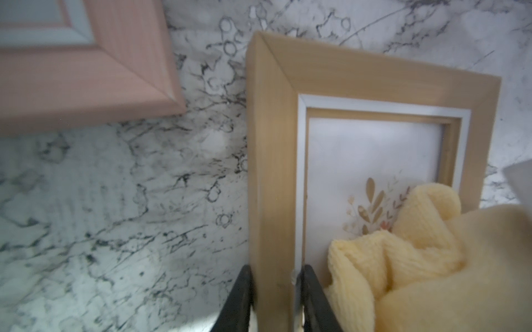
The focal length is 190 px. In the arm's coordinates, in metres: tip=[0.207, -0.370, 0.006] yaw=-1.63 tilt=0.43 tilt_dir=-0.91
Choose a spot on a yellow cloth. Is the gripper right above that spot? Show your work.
Yellow cloth: at (403, 258)
Going straight down, the gripper lands at: (271, 273)
Gap right in the picture ≈ 0.058 m
Gap up in the picture ≈ 0.010 m
Picture right, in the arm's axes = (cos(yaw), sin(yaw)) = (cos(-1.63), sin(-1.63)) = (-0.059, -0.998)
Picture up, in the arm's axes = (-sin(yaw), cos(yaw)) = (0.998, -0.059)
Move = gap right · picture right + gap up · picture up = 0.058 · (-0.059, -0.998) + 0.010 · (0.998, -0.059) = (0.007, -0.058) m
New position = tip + move = (0.207, -0.370) + (0.007, -0.058) = (0.214, -0.428) m
Length of the move = √(0.007² + (-0.058)²) = 0.058 m
Lined up (within 0.02 m)? 0.058 ≥ 0.02, so no
